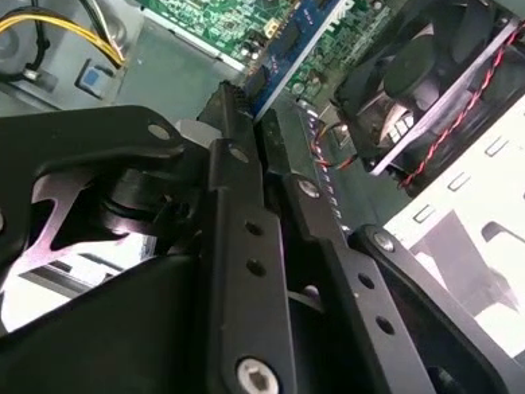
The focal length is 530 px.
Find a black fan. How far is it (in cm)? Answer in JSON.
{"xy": [404, 86], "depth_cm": 26.6}
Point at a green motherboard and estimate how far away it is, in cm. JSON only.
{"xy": [226, 4], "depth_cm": 35.4}
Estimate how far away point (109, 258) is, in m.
0.283
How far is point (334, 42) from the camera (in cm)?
36.6
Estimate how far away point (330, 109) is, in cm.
36.2
